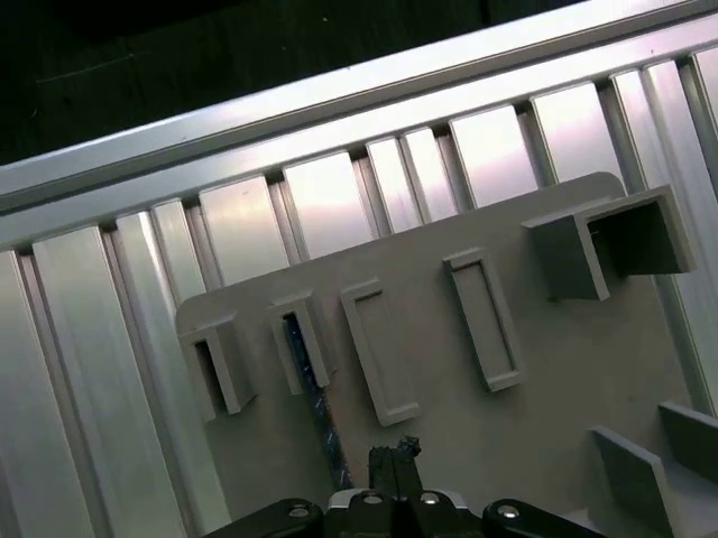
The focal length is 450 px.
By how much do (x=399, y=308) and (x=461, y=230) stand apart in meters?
0.044

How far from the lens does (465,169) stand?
20.3cm

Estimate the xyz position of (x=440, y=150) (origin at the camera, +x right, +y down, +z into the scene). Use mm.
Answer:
(38, -57, 205)

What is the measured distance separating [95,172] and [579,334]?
0.229 m

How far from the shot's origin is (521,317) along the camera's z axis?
0.196 m

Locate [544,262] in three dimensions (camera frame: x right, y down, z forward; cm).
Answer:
(8.1, -0.5, 19.2)

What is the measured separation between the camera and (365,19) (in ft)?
3.244

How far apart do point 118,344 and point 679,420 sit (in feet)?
0.805

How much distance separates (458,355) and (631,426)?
0.084 metres

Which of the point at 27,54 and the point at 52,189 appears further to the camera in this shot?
the point at 27,54

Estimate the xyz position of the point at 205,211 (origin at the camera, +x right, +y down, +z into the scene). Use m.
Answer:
(-0.069, -0.029, 0.201)

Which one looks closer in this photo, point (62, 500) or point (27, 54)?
point (62, 500)

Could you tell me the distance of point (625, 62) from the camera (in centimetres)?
20.5

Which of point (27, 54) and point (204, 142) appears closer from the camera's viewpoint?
point (204, 142)

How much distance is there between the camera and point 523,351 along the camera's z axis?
19.6 cm

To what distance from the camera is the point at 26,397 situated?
7.78 inches

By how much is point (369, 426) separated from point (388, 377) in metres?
0.027

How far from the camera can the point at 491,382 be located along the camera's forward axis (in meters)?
0.184

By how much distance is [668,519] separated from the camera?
157 mm

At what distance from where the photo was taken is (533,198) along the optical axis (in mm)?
198

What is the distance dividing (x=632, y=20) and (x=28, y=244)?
0.976 feet
